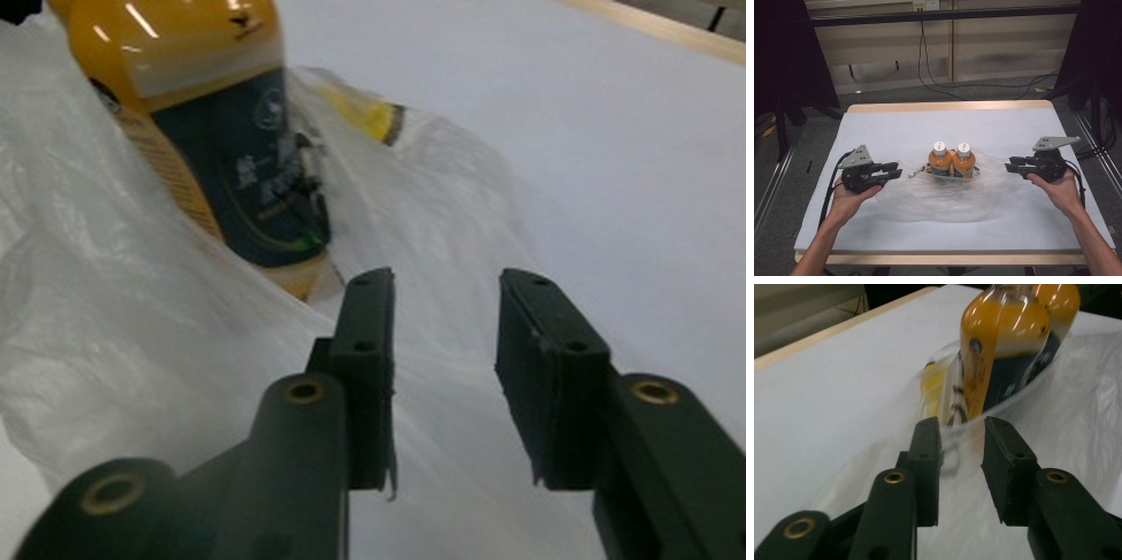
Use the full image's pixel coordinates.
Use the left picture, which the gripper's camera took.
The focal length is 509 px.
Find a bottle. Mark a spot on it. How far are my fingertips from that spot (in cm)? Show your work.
Where the fingertips would meet: at (442, 308), depth ≈ 11.2 cm
Bottle: at (211, 106), depth ≈ 14.2 cm
Ahead = object depth - fingertip depth = 14.2 - 11.2 = 3.0 cm
Right of the fingertips ≈ -6.3 cm
Down from the fingertips ≈ -5.5 cm
Distance = sqrt(ahead^2 + right^2 + down^2) = sqrt(3.0^2 + (-6.3)^2 + (-5.5)^2) = 8.9 cm
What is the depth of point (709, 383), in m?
0.192
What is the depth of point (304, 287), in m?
0.208
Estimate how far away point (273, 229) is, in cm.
18.5
